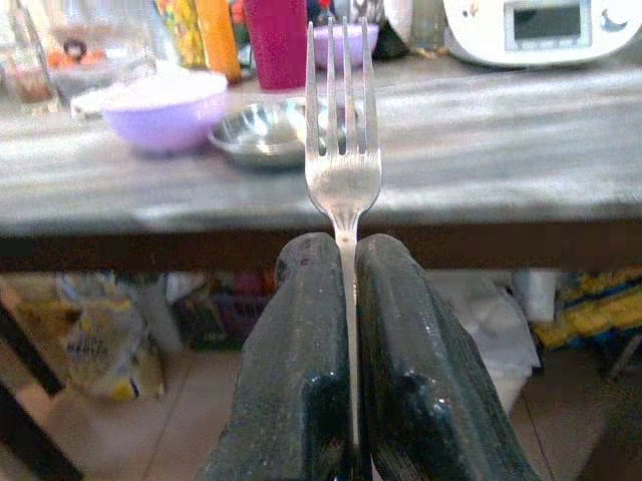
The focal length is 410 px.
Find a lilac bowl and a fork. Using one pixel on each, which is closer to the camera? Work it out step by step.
Lilac bowl: at (164, 114), depth: about 38.9 cm
Fork: at (342, 180), depth: about 12.3 cm
Comparison: 12.3 < 38.9
Closer to the camera: fork
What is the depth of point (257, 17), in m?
0.581
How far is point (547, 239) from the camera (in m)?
0.309
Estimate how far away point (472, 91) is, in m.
0.550
